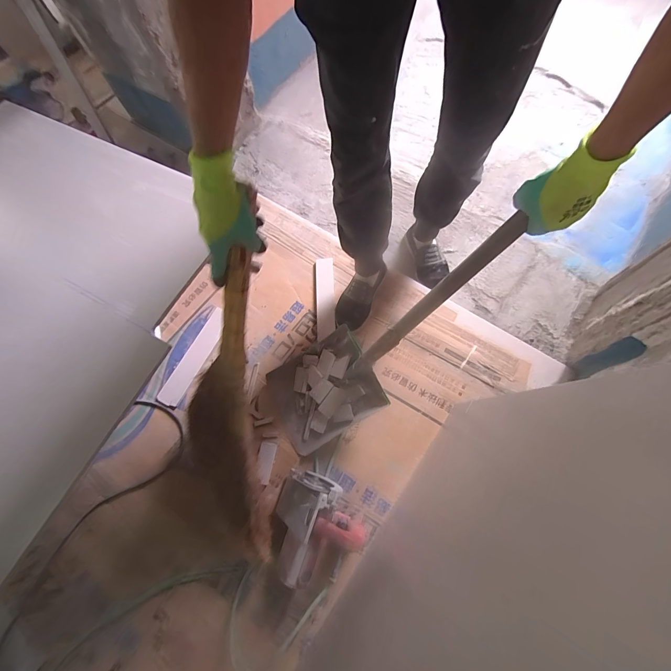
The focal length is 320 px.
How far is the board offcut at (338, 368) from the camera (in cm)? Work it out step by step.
Edge pixels: (347, 355), (337, 379)
Real size ≈ 6.4 cm
Size in the image = √((347 - 337)² + (379 - 355)²) = 26 px
Distance from the camera = focal length × real size / size in the image = 320 × 6.4 / 26 = 78.8 cm
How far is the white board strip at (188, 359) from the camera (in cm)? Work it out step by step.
Edge pixels: (222, 311), (162, 404)
Real size ≈ 31.2 cm
Size in the image = √((222 - 162)² + (404 - 311)²) = 111 px
Distance from the camera = focal length × real size / size in the image = 320 × 31.2 / 111 = 89.9 cm
